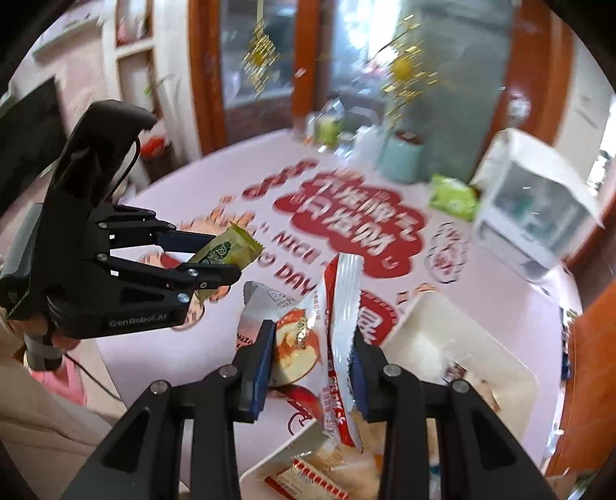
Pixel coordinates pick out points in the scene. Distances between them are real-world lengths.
Prompt: Tell me how far it is between the spot at (159, 360) and the spot at (376, 425).
Response: 11.6in

Prompt: Could you estimate how far the spot at (365, 227) is from the camera?
Response: 18.4in

Prompt: i need the depth for the spot at (376, 425)
Response: 7.1in

Prompt: Which of the spot at (493, 308) and the spot at (159, 360) is the camera farther from?
Response: the spot at (493, 308)

Prompt: Less than 8.1in between the lens and the spot at (177, 201)? Return a boolean.
Response: false

Prompt: is the spot at (318, 209) further away than 40in from cam
Return a boolean.
Response: false

Prompt: What is the distance between the camera and the spot at (393, 380)?
Response: 2.8in

